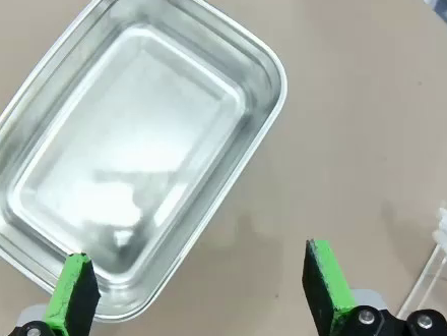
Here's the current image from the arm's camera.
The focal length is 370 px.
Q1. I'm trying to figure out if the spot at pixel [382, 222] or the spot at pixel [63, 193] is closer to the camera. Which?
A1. Pretty sure it's the spot at pixel [63, 193].

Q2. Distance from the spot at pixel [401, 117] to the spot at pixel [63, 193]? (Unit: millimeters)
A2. About 276 millimeters, straight-line.

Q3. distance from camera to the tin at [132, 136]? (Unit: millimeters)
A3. I'd say 243 millimeters.

